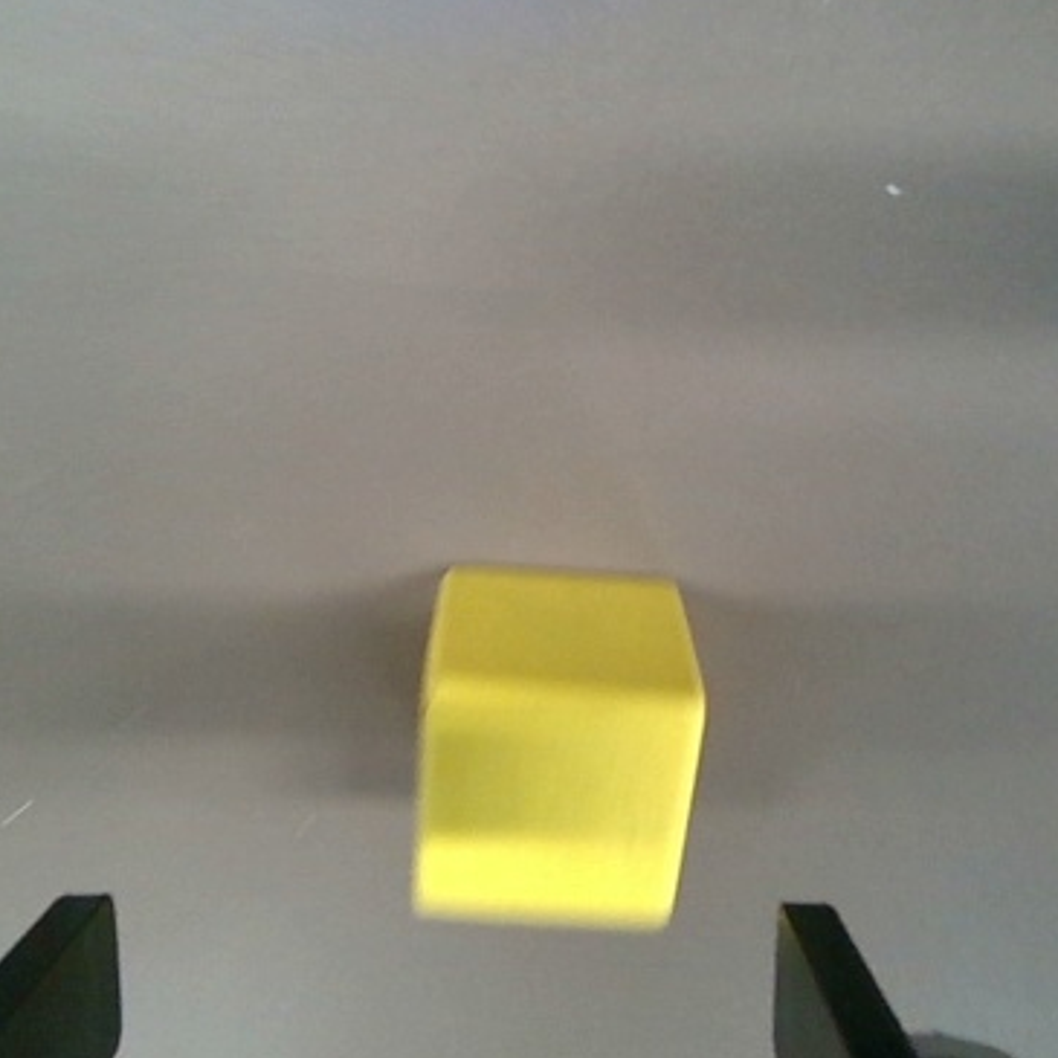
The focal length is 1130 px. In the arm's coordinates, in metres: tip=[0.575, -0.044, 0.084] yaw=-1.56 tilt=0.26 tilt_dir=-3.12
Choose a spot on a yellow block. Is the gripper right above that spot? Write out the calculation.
Yellow block: at (560, 685)
Going straight down, the gripper lands at: (468, 773)
Offset right in the picture: about 0.017 m
Offset up in the picture: about 0.015 m
Picture right, in the arm's axes = (cos(yaw), sin(yaw)) = (cos(-1.56), sin(-1.56)) = (0.011, -1.000)
Picture up, in the arm's axes = (-sin(yaw), cos(yaw)) = (1.000, 0.011)
Move = offset right * picture right + offset up * picture up = 0.017 * (0.011, -1.000) + 0.015 * (1.000, 0.011) = (0.015, -0.017) m
New position = tip + move = (0.575, -0.044) + (0.015, -0.017) = (0.590, -0.061) m
Length of the move = sqrt(0.015^2 + (-0.017)^2) = 0.023 m
Lined up (within 0.02 m)? 0.023 >= 0.02, so no
